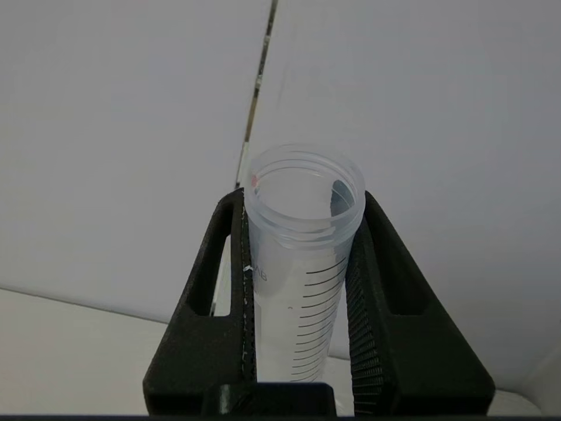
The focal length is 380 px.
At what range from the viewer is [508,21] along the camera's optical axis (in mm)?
278

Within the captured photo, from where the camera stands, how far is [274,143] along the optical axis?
328 mm

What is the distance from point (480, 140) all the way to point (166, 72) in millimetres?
264

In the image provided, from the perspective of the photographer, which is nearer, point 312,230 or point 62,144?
point 312,230

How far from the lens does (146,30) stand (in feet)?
0.93

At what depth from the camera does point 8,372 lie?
35.0cm

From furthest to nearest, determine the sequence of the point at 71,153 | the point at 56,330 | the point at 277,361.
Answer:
1. the point at 56,330
2. the point at 71,153
3. the point at 277,361

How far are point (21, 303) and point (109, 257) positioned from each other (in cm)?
12.7

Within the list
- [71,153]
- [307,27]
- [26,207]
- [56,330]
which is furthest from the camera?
[56,330]

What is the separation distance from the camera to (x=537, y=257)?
0.39 meters

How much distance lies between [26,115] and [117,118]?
8.2cm

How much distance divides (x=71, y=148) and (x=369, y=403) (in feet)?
1.10

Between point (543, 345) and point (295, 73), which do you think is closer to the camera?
point (295, 73)

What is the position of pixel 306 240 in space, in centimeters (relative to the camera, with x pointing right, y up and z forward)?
(0.9, -1.0, 13.3)

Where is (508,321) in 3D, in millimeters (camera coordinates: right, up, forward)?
(254, -125, 433)

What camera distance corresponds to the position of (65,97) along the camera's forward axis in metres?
0.31

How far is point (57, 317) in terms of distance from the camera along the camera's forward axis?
415mm

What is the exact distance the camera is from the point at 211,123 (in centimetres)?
32.1

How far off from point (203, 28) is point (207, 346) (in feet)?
0.83

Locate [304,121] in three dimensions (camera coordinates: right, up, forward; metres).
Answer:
(0.020, 0.073, 0.317)

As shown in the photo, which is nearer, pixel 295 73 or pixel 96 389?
pixel 295 73

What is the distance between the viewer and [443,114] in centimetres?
31.3

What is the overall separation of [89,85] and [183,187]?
0.12 m
